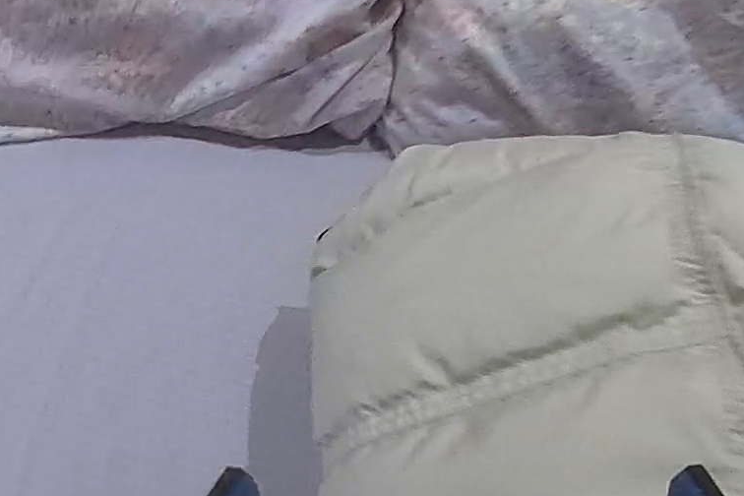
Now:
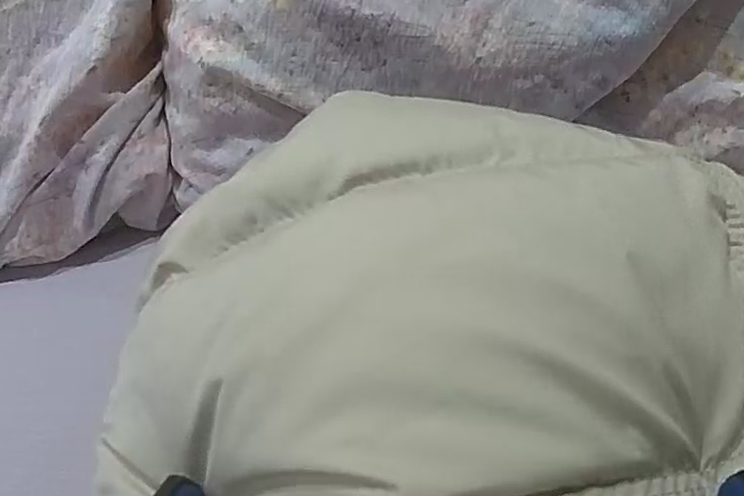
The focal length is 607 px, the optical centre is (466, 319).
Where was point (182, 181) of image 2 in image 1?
[397, 114]
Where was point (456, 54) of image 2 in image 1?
[640, 112]
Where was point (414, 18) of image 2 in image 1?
[625, 77]
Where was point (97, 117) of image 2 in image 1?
[349, 39]
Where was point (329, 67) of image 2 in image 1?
[552, 84]
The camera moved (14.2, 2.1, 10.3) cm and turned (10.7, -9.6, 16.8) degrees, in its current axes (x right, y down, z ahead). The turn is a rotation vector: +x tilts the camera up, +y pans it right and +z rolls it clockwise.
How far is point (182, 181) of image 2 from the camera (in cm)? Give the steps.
Same point in image 1: (397, 114)
Lens distortion: too large to triangulate
Depth ~ 28.7 cm
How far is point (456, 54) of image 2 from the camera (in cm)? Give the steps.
Same point in image 1: (640, 112)
Lens distortion: too large to triangulate
Depth ~ 26.1 cm
